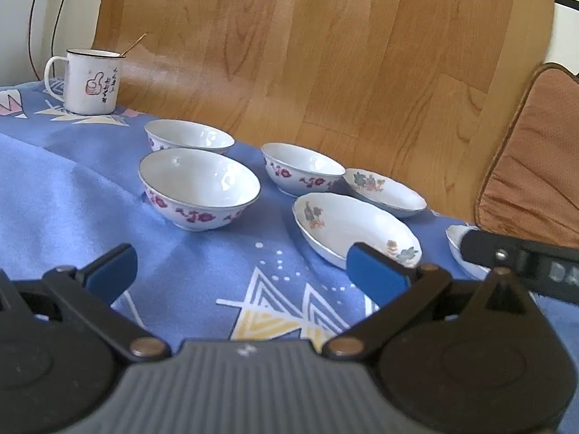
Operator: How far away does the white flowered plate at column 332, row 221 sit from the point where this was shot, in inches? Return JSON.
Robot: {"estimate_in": 11.8}
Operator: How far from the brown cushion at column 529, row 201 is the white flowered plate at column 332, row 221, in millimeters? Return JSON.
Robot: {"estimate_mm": 413}
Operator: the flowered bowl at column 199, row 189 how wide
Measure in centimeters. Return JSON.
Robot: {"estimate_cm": 8.1}
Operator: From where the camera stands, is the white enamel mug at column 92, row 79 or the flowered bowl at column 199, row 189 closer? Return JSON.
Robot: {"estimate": "flowered bowl"}
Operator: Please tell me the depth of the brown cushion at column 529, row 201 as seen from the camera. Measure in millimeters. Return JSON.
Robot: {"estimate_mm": 413}
